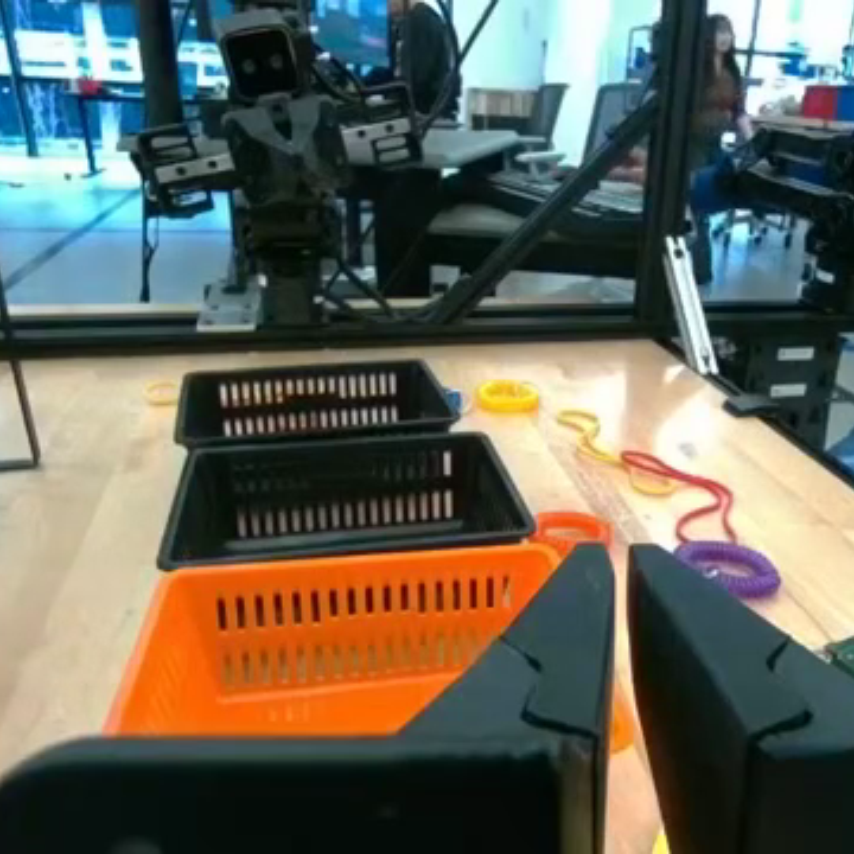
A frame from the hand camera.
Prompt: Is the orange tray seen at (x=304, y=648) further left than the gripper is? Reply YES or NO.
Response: YES.

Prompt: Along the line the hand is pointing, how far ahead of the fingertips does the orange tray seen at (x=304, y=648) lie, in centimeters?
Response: 16.2cm.

